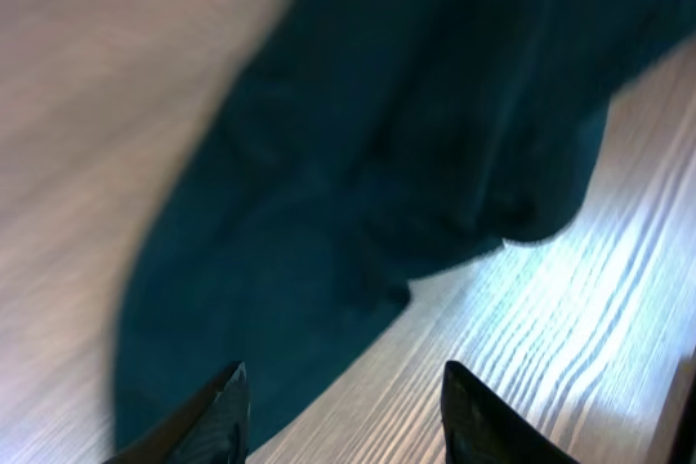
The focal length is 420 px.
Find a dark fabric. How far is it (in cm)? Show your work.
Pixel: (397, 147)
Opposite edges: (229, 93), (469, 258)
Span in pixels = sqrt((469 - 229)**2 + (258 - 93)**2) = 291 px
Real span ~ 23.9 cm
Distance from the camera = focal length * real span / span in pixels = 420 * 23.9 / 291 = 34.5 cm
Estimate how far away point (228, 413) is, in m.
0.079
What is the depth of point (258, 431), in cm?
27.2
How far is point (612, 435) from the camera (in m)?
0.335
